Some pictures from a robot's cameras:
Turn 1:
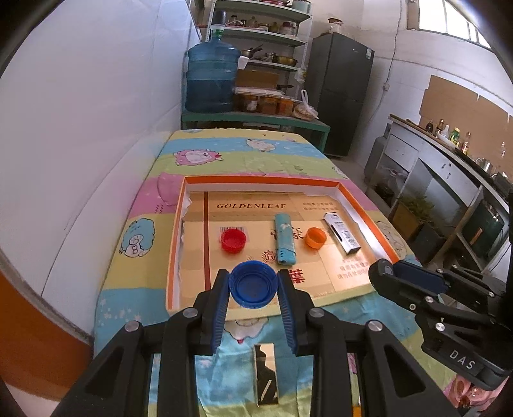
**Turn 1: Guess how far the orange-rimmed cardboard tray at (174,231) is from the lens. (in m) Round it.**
The camera is 0.22 m from the orange-rimmed cardboard tray at (174,231).

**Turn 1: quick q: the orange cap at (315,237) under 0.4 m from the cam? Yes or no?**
yes

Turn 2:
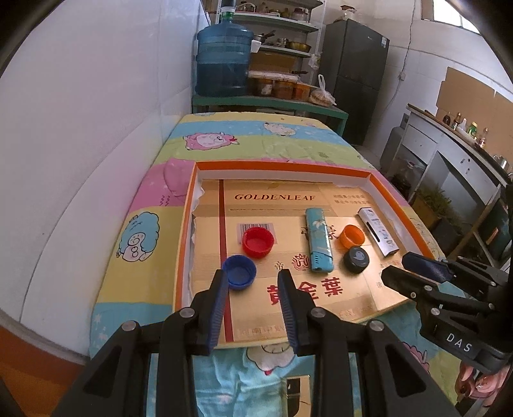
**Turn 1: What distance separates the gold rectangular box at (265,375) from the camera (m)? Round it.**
I'd estimate 0.13 m.

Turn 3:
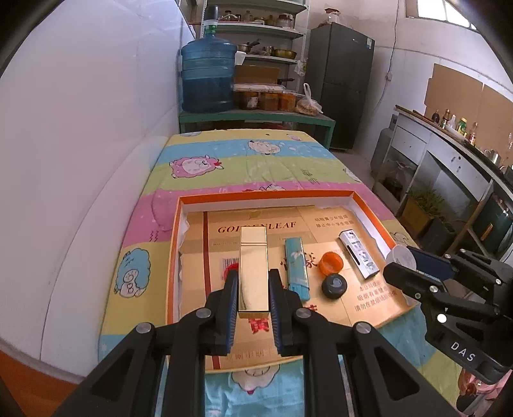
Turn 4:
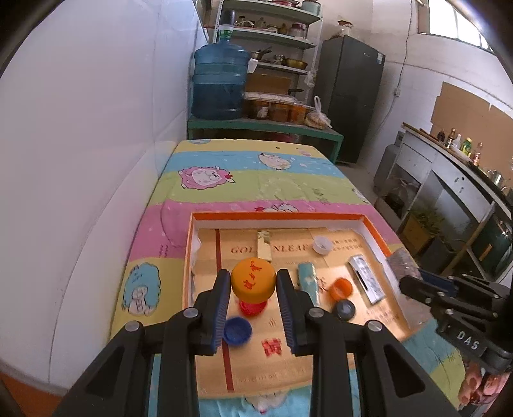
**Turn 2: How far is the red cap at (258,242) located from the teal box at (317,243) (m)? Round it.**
0.06 m

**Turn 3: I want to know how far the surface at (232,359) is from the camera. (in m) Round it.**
Roughly 0.15 m.

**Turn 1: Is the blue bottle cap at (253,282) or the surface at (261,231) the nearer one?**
the blue bottle cap at (253,282)

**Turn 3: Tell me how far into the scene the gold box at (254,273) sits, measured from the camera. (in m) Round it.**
I'd say 0.12 m.

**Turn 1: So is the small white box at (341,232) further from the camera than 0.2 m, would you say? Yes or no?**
yes

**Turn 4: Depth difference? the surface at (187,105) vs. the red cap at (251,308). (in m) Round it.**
Around 0.52 m, I think.

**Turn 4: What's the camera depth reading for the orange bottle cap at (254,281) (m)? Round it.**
It's roughly 0.12 m from the lens.

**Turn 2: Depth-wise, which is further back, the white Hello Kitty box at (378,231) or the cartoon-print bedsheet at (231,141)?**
I think the cartoon-print bedsheet.

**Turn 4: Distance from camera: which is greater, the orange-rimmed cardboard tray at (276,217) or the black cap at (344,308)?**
That's the orange-rimmed cardboard tray.

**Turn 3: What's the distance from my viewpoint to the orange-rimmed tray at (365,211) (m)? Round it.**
The depth is 0.30 m.

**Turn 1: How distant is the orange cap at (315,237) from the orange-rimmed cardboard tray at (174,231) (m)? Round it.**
About 0.19 m, straight-line.

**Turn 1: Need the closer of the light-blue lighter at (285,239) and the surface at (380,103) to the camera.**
The light-blue lighter at (285,239) is closer to the camera.

